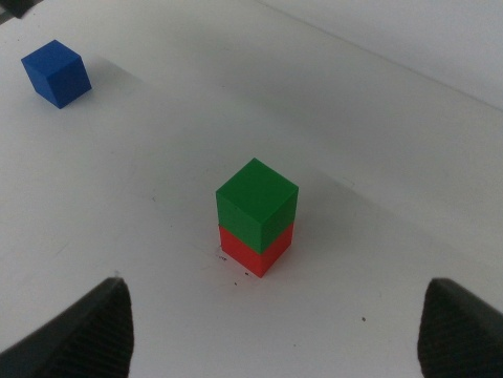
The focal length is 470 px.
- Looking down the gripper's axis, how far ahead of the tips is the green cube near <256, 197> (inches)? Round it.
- Close to 10 inches.
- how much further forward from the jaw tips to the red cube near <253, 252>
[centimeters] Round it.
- Estimated 28 centimeters.
